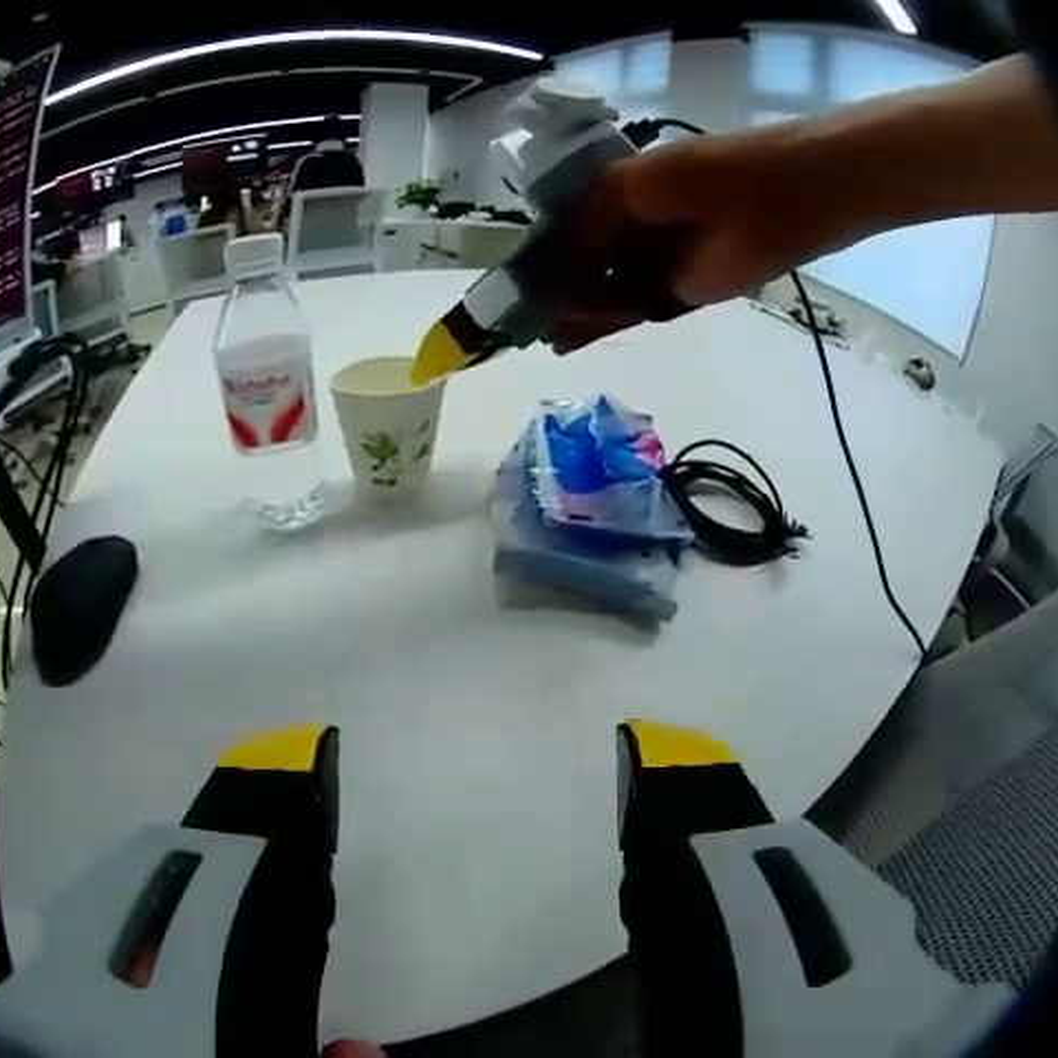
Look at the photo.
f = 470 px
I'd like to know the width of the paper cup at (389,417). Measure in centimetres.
5.9 centimetres.
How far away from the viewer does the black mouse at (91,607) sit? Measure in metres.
0.190 metres.
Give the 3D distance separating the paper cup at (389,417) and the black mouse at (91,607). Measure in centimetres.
20.8 centimetres.
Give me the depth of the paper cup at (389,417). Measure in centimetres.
25.8 centimetres.
